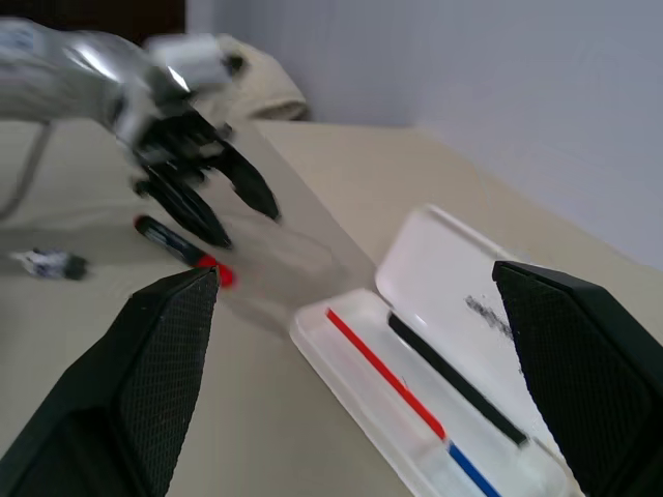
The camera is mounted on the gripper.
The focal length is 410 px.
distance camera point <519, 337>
0.090 m
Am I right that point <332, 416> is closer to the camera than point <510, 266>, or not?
no
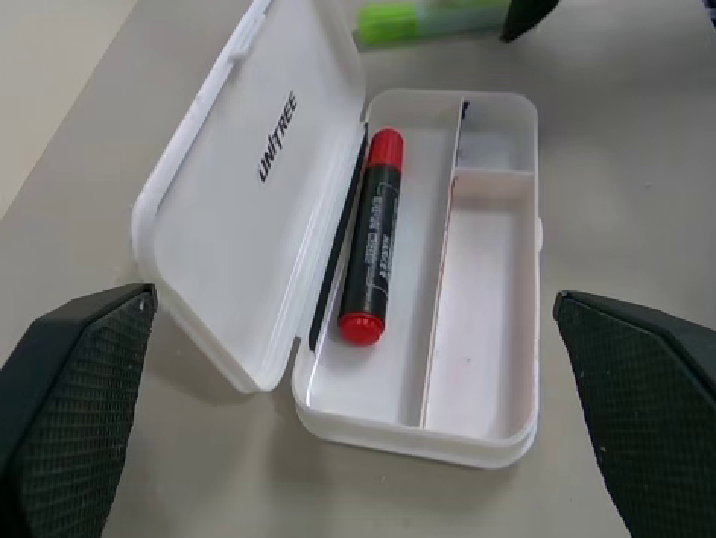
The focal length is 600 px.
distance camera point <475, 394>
0.223 m
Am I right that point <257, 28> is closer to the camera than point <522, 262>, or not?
yes
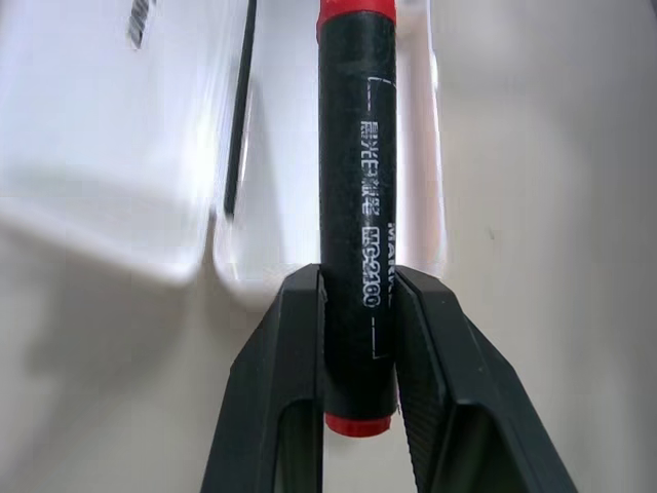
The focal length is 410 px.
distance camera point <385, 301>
0.086 m
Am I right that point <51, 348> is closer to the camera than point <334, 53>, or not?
no
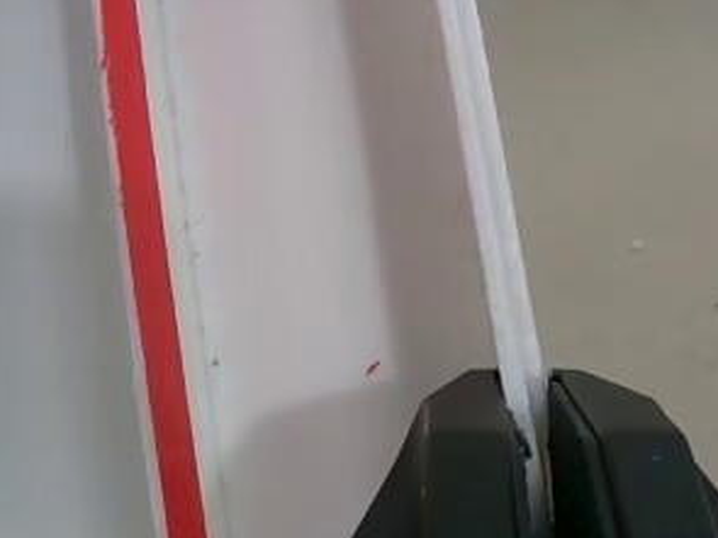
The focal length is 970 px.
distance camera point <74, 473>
0.122 m
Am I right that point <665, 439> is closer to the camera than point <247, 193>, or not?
yes
